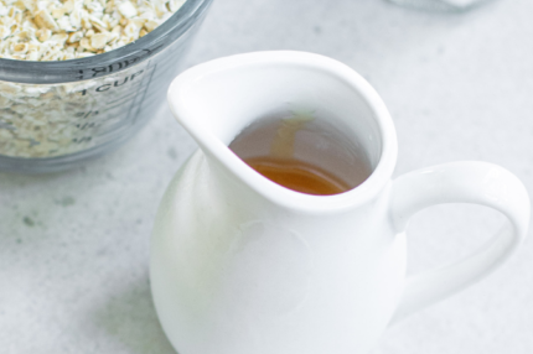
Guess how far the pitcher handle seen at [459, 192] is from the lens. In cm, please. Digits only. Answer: 35.2
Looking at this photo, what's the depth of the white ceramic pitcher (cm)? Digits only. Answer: 35.5
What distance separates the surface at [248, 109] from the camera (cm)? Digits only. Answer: 36.8
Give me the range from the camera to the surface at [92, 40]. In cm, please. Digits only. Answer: 39.6
